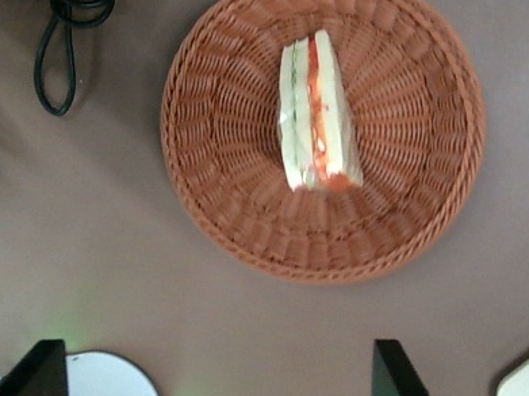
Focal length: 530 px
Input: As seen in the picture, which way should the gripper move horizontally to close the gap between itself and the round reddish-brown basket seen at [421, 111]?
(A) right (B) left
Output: (A)
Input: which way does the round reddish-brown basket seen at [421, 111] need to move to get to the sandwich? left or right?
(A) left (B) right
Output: (A)
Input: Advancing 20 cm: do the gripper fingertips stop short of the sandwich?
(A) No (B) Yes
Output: (B)
